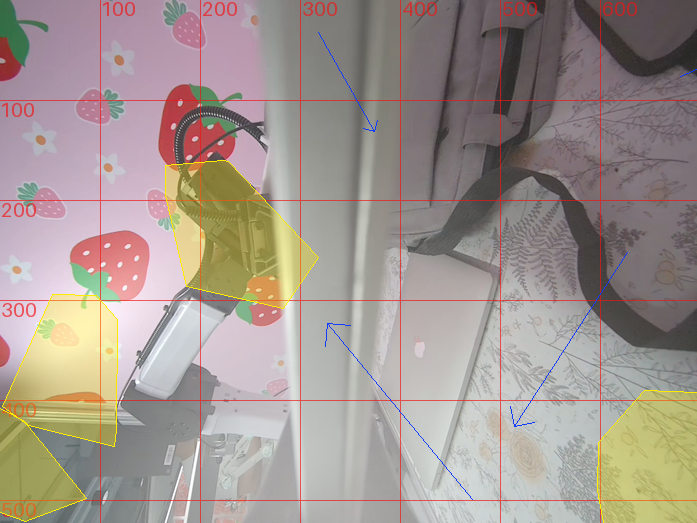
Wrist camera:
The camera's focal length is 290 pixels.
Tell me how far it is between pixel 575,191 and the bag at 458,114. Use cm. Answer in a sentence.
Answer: The direct distance between pixel 575,191 and the bag at 458,114 works out to 18 cm.
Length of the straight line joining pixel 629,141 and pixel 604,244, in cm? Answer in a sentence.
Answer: The estimated distance from pixel 604,244 to pixel 629,141 is 8 cm.
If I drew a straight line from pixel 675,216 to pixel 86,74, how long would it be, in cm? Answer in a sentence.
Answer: Measured point to point, pixel 675,216 and pixel 86,74 are 93 cm apart.
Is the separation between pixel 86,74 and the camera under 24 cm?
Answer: no
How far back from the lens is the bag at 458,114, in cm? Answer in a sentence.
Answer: The bag at 458,114 is at a depth of 41 cm.
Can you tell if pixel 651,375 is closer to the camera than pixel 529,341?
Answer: yes
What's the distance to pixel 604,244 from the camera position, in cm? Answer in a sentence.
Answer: Looking through the camera, pixel 604,244 is about 27 cm away.
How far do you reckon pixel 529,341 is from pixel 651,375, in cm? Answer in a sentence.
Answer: The distance of pixel 529,341 from pixel 651,375 is about 10 cm.
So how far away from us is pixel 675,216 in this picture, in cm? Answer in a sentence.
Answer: Pixel 675,216 lies at roughly 23 cm from the camera.
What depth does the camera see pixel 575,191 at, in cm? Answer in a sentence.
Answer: Measured from the camera, pixel 575,191 is 31 cm away.
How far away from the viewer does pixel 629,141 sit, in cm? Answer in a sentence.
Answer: Pixel 629,141 is at a depth of 27 cm.
